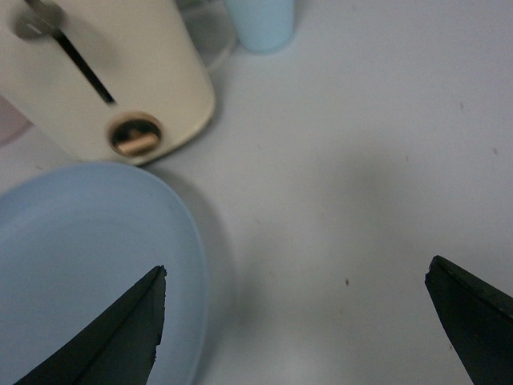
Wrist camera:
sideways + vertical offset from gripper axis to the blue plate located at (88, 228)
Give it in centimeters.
It's 13.7 cm to the left and 7.2 cm down.
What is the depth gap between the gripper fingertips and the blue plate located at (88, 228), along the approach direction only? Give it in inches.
Roughly 4.8 in ahead of the tips.
